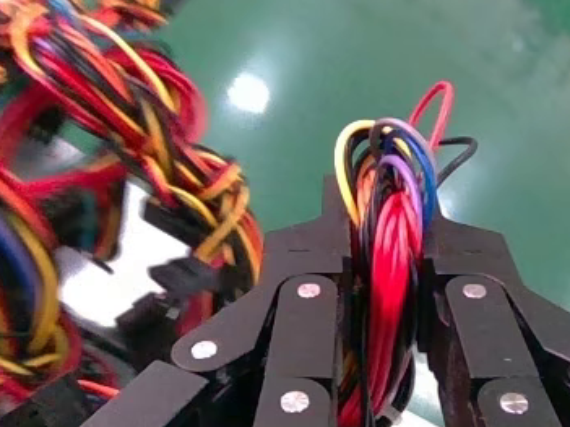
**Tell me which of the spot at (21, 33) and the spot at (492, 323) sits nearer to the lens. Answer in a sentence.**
The spot at (492, 323) sits closer.

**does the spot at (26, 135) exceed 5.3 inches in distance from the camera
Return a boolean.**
true

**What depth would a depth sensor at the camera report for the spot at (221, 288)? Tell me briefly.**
10.1 inches.

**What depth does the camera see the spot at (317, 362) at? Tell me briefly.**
About 3.9 inches.

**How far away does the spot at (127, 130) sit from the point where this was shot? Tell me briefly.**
Maybe 9.4 inches.

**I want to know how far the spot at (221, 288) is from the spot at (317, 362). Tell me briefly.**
Best guess: 6.3 inches.

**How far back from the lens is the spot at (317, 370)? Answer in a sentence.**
Its depth is about 3.8 inches.

